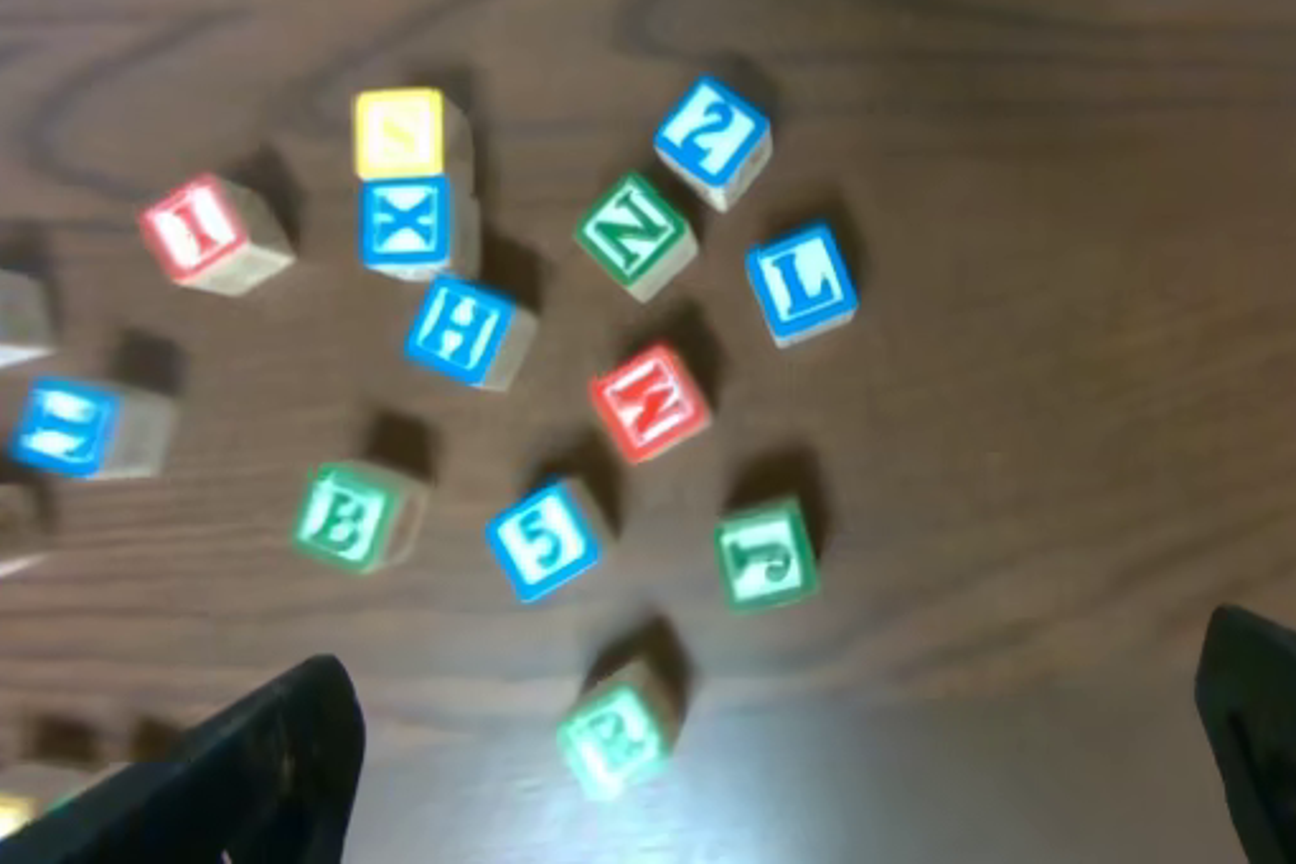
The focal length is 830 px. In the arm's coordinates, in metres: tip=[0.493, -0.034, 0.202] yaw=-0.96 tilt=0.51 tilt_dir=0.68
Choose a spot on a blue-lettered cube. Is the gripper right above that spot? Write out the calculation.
Blue-lettered cube: at (468, 341)
Where the gripper would land: (774, 552)
Error right in the picture ≈ -0.104 m
Error up in the picture ≈ 0.069 m
Picture right, in the arm's axes = (cos(yaw), sin(yaw)) = (cos(-0.96), sin(-0.96)) = (0.574, -0.819)
Picture up, in the arm's axes = (-sin(yaw), cos(yaw)) = (0.819, 0.574)
Move = error right · picture right + error up · picture up = -0.104 · (0.574, -0.819) + 0.069 · (0.819, 0.574) = (-0.003, 0.125) m
Goal = tip + move = (0.493, -0.034) + (-0.003, 0.125) = (0.490, 0.091) m
Length of the move = √((-0.003)² + 0.125²) = 0.125 m
Lined up (within 0.02 m)? 0.125 ≥ 0.02, so no
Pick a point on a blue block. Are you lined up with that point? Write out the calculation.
Blue block: at (74, 410)
Where the gripper would land: (774, 552)
Error right in the picture ≈ -0.245 m
Error up in the picture ≈ 0.044 m
Picture right, in the arm's axes = (cos(yaw), sin(yaw)) = (cos(-0.96), sin(-0.96)) = (0.574, -0.819)
Picture up, in the arm's axes = (-sin(yaw), cos(yaw)) = (0.819, 0.574)
Move = error right · picture right + error up · picture up = -0.245 · (0.574, -0.819) + 0.044 · (0.819, 0.574) = (-0.105, 0.226) m
Goal = tip + move = (0.493, -0.034) + (-0.105, 0.226) = (0.388, 0.192) m
Length of the move = √((-0.105)² + 0.226²) = 0.249 m
Lined up (within 0.02 m)? 0.249 ≥ 0.02, so no
